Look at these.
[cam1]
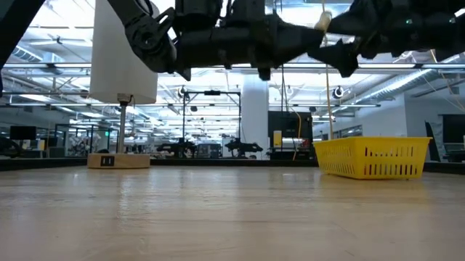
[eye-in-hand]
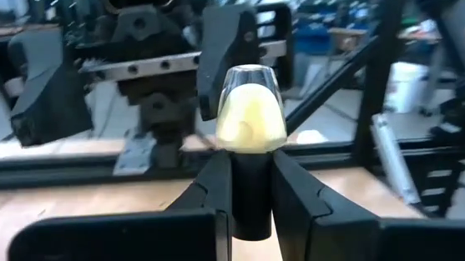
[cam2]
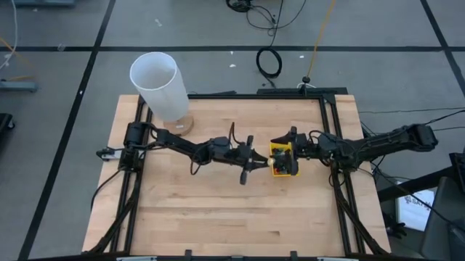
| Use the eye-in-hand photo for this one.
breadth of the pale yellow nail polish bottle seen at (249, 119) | 0.022 m |
